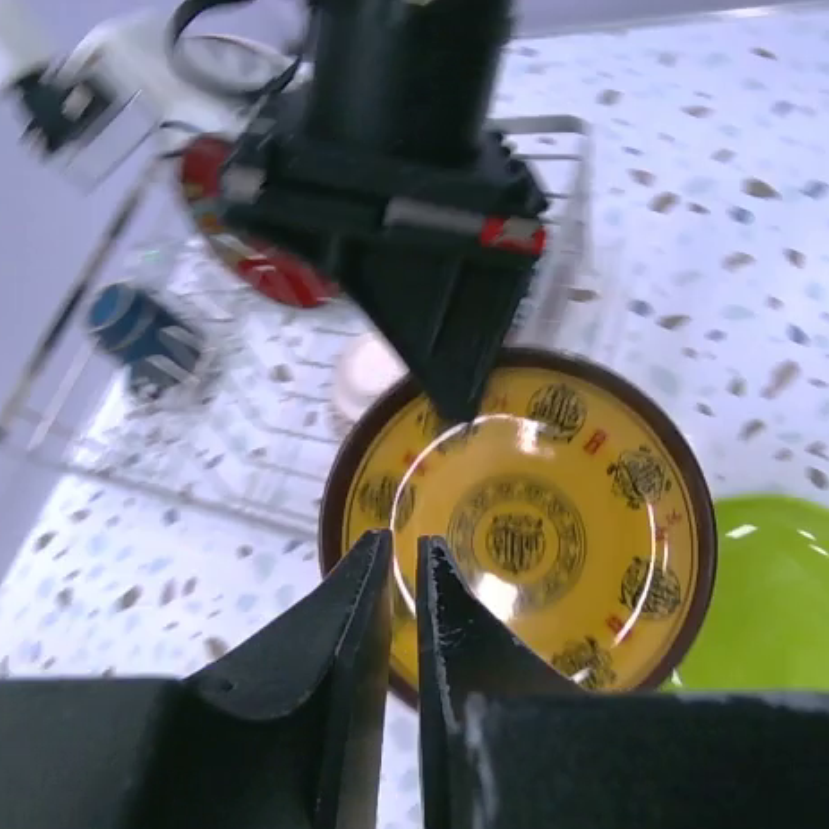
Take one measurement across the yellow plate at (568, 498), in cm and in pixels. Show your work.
Physical size ≈ 15.0 cm
Opposite edges: (321, 532), (711, 512)
Apparent size = sqrt((711 - 321)^2 + (532 - 512)^2) = 391 px
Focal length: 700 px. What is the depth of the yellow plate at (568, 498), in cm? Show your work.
Depth = focal length * physical size / apparent size = 700 * 15.0 / 391 = 26.9 cm
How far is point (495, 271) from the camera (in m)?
0.23
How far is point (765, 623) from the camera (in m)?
0.38
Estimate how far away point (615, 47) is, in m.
0.62
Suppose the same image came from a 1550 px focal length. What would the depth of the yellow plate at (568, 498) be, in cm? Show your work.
Depth = focal length * physical size / apparent size = 1550 * 15.0 / 391 = 59.5 cm
